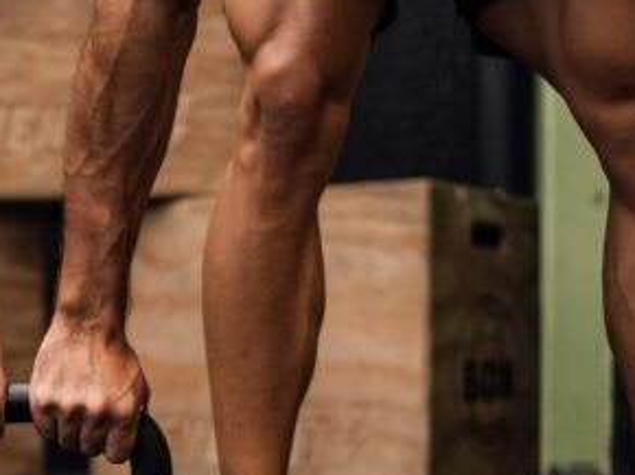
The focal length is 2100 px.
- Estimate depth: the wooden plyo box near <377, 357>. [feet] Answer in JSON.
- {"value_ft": 12.1}
